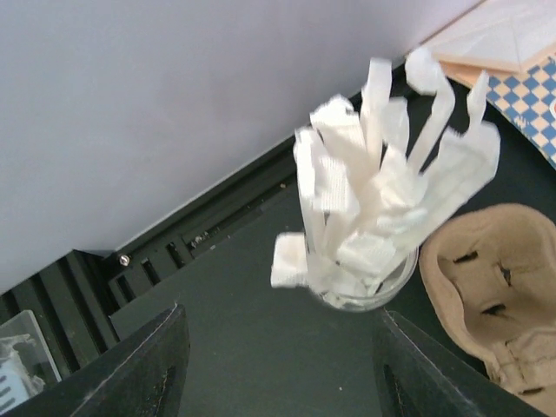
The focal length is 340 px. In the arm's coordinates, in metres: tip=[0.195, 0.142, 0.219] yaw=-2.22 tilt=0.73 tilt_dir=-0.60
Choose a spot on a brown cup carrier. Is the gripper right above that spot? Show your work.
Brown cup carrier: pixel (487, 265)
Going straight down, the gripper lands at: (294, 316)
Error right in the image ~ 0.164 m
Error up in the image ~ 0.042 m
Image right, in the arm's axes = (cos(yaw), sin(yaw)) = (cos(-2.22), sin(-2.22)) = (-0.605, -0.797)
Image up, in the arm's axes = (-sin(yaw), cos(yaw)) = (0.797, -0.605)
Move = error right * image right + error up * image up = 0.164 * (-0.605, -0.797) + 0.042 * (0.797, -0.605) = (-0.066, -0.156) m
New position = tip + move = (0.195, 0.142) + (-0.066, -0.156) = (0.129, -0.014) m
Distance to move = sqrt((-0.066)**2 + (-0.156)**2) = 0.169 m
Lined up (within 0.02 m)? 0.169 >= 0.02, so no
